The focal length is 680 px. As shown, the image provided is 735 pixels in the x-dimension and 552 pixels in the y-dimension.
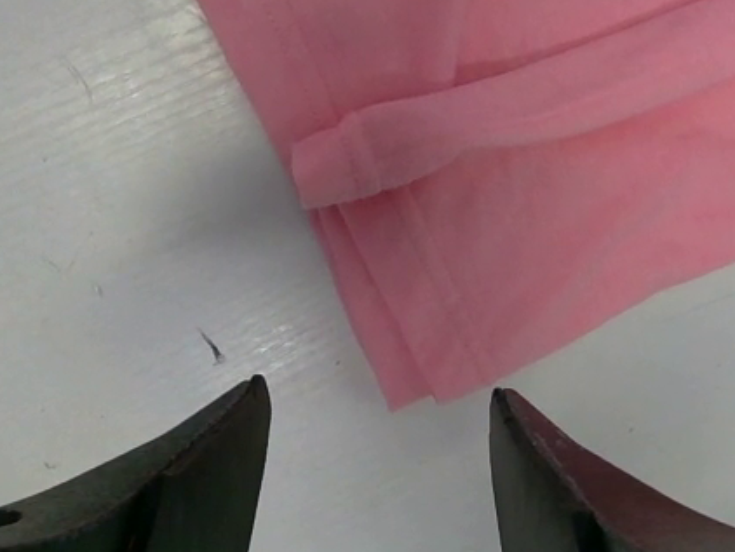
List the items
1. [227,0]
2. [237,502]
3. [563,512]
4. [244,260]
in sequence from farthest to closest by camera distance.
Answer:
1. [244,260]
2. [227,0]
3. [237,502]
4. [563,512]

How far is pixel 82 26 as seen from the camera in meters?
0.20

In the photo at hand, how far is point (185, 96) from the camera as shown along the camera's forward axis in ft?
0.68

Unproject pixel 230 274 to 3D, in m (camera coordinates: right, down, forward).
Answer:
(-0.044, 0.000, 0.224)

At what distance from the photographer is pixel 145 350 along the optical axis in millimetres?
227

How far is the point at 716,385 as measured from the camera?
0.853ft

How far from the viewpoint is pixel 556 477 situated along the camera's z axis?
0.09m

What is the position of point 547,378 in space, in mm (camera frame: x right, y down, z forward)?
(67, 38, 250)

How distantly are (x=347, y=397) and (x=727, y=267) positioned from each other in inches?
5.85

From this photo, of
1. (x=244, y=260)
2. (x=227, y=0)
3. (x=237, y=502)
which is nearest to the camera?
(x=237, y=502)

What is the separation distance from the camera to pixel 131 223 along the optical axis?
0.22 metres

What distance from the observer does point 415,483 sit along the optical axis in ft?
0.83

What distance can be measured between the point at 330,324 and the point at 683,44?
5.83 inches

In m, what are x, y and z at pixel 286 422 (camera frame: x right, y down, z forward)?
(-0.028, 0.052, 0.241)

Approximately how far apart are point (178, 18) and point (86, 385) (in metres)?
0.12

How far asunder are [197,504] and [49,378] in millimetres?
148

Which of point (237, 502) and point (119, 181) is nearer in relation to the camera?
point (237, 502)

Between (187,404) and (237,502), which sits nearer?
(237,502)

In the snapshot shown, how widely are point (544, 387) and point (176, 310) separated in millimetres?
134

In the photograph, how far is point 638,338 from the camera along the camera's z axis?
0.819 feet

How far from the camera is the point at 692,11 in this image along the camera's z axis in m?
0.22

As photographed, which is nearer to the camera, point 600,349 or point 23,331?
point 23,331

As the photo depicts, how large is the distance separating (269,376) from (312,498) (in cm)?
5.2
